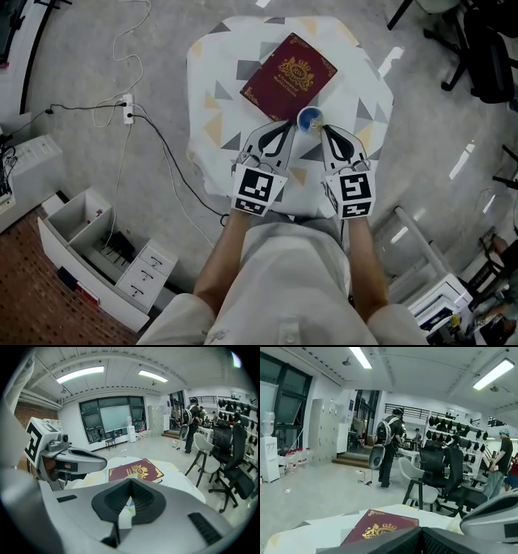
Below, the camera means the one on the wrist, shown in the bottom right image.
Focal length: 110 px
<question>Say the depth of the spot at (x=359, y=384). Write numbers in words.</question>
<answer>thirteen feet</answer>
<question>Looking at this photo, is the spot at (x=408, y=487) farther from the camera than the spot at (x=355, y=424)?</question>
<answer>no</answer>
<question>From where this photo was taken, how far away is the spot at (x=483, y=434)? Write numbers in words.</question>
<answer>nine feet</answer>
